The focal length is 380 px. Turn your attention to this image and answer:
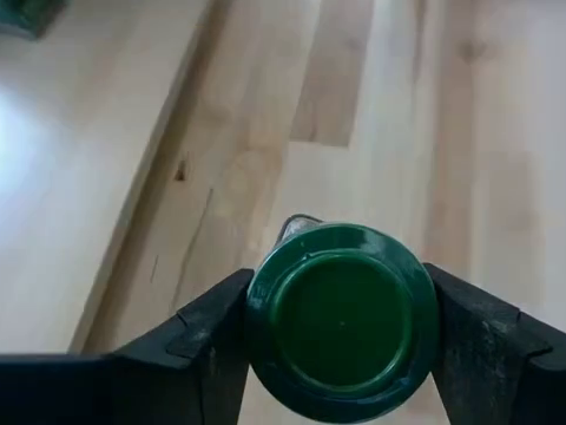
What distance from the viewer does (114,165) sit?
234 millimetres

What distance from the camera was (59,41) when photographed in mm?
276

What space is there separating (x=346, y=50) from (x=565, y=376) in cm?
30.6

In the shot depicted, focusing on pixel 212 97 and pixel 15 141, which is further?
pixel 212 97

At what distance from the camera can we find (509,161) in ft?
0.849

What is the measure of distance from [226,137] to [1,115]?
14.4 cm

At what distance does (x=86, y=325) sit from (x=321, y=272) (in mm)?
173

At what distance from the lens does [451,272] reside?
23.4 centimetres

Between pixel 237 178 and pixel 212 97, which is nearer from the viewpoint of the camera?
pixel 237 178

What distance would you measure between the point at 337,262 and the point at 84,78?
252 millimetres

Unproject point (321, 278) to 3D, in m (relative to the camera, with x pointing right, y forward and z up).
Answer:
(0.008, 0.081, -0.014)

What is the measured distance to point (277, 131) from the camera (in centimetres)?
28.7

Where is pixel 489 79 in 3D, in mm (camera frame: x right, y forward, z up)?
(160, 286, 103)

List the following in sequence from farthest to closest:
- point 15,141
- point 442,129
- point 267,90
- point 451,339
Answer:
point 267,90, point 442,129, point 15,141, point 451,339

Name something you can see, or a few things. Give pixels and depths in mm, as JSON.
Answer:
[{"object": "green-topped spice jar", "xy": [341, 303], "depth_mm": 81}]

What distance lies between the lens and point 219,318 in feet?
0.237

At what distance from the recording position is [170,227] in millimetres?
266

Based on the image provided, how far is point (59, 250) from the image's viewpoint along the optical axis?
215 mm
